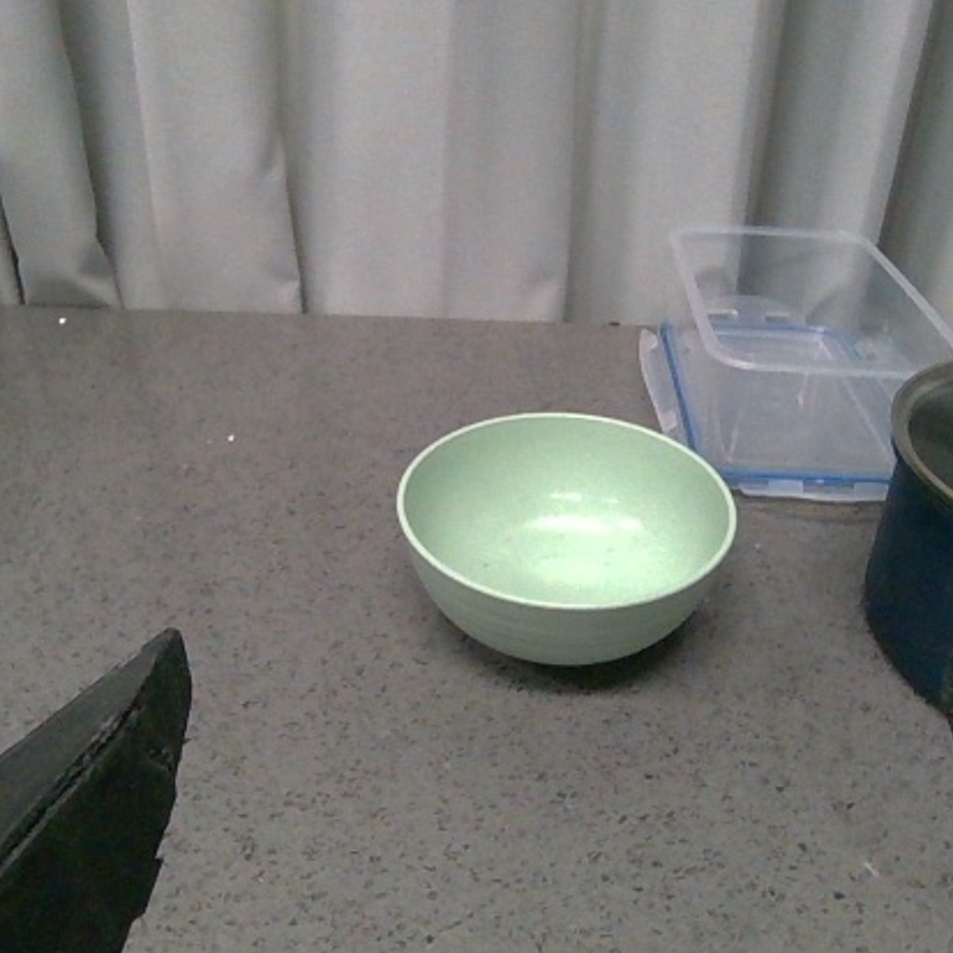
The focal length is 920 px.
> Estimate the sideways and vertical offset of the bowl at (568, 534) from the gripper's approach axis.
Aligning the claw with the bowl at (568, 534) in the end effector's frame takes 3.5 centimetres right and 17.9 centimetres down.
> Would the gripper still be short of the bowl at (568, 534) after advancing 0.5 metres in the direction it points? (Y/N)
N
